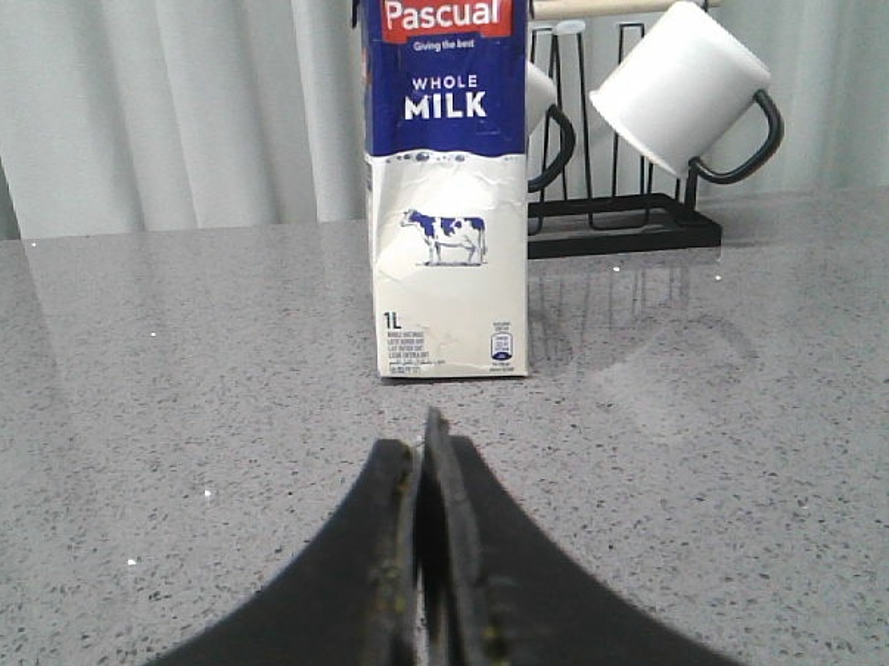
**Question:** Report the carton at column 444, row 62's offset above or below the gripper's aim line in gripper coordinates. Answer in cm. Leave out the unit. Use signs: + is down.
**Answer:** -7

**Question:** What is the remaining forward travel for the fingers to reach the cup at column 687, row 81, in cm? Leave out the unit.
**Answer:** 41

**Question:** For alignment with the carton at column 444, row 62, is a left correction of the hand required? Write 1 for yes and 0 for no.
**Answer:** 0

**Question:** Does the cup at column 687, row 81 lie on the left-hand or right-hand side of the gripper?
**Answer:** right

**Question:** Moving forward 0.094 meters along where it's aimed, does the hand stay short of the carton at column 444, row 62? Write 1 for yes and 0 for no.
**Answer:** 1

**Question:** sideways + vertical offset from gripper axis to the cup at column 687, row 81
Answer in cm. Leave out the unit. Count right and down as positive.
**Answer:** (18, -5)

